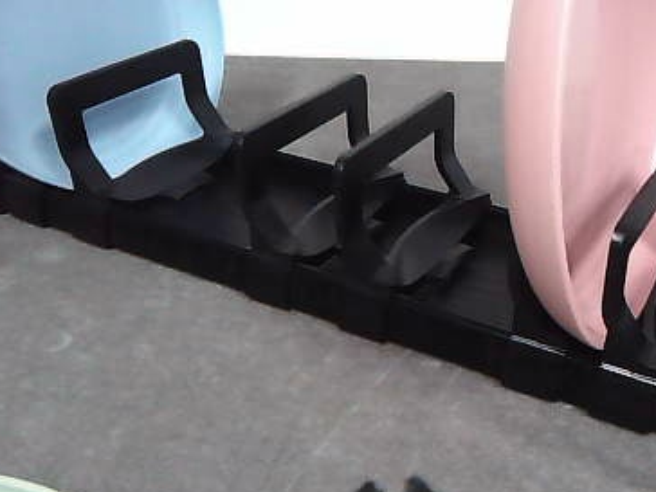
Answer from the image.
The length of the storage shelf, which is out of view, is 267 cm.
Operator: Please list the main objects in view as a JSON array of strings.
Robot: ["blue plate", "pink plate", "black dish rack"]
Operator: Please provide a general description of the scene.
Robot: A black rack with upright dividers stands on a grey surface. A light blue plate is held at the left and a pink plate at the right, with empty space between them. The background beyond the surface is bright white.
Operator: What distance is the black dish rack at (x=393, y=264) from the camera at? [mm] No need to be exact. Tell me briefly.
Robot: Roughly 359 mm.
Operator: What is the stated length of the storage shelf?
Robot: The stated length of the storage shelf is 267 cm.
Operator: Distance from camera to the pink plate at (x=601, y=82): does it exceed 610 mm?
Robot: No
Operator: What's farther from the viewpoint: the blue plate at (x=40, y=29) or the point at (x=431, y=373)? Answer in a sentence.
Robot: I'd go with the blue plate at (x=40, y=29).
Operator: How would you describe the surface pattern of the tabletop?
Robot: Mottled grey
